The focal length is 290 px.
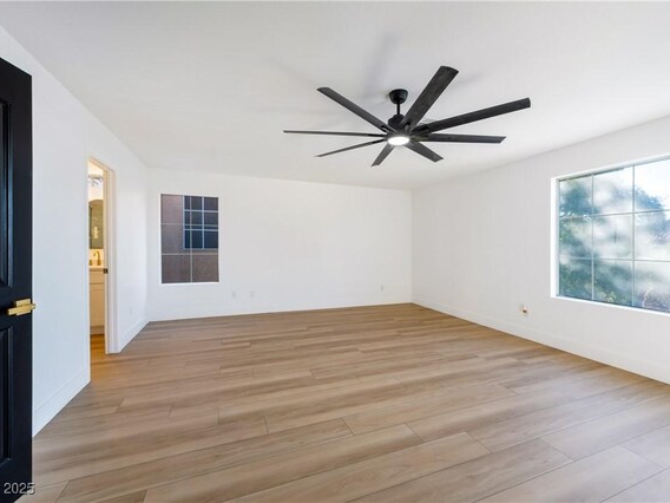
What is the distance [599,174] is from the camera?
125 inches

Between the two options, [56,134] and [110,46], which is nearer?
[110,46]

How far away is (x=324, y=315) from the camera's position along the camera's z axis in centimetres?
507

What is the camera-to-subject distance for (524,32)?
1583mm

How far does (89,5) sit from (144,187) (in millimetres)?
3426

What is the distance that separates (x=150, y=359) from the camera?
315cm

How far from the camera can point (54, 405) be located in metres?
2.12

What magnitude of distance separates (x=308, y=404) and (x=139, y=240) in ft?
11.5

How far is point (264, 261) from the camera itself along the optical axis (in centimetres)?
528

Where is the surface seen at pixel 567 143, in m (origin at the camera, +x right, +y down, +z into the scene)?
(2.69, -1.24, 3.23)

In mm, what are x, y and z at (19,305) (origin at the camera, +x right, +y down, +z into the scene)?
(-1493, 256, 1436)

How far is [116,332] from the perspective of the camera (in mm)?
3362

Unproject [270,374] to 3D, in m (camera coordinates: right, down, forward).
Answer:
(-0.60, 1.16, 2.76)

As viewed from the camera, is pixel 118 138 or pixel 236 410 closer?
pixel 236 410

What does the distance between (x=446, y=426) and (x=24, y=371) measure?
2.41 metres

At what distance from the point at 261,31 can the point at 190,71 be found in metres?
0.71

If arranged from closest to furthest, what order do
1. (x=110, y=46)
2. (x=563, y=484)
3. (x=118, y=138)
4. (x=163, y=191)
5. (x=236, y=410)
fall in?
(x=563, y=484)
(x=110, y=46)
(x=236, y=410)
(x=118, y=138)
(x=163, y=191)

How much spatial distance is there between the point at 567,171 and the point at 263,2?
11.9 ft

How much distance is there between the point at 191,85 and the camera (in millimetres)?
2220

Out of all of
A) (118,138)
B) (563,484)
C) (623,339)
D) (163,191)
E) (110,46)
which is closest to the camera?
(563,484)

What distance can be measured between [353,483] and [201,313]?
4156mm

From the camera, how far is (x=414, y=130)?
7.18 feet

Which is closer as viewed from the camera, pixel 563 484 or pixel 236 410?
pixel 563 484
